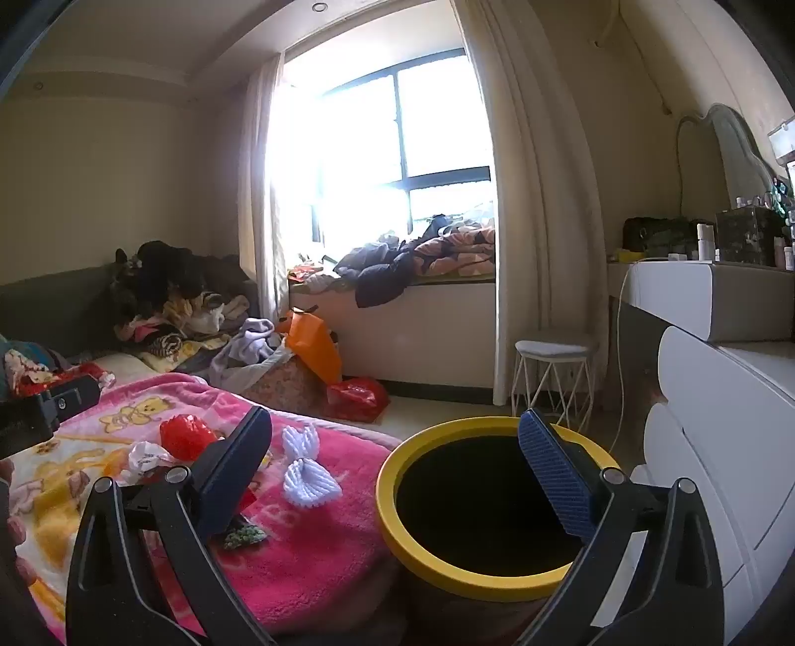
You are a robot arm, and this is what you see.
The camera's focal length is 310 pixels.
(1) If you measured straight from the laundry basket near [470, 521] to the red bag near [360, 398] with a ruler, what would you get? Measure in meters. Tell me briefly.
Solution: Looks like 1.2 m.
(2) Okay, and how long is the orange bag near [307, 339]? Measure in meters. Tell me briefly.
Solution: Looks like 0.4 m.
